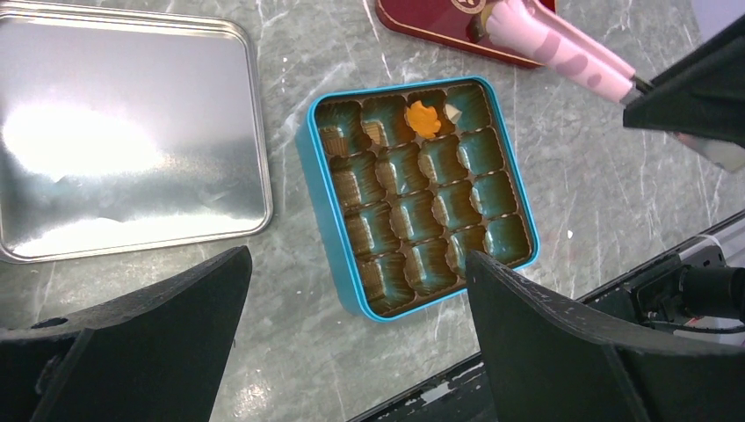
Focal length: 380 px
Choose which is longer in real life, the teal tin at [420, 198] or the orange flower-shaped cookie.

the teal tin

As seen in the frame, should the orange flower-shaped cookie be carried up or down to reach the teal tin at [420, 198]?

down

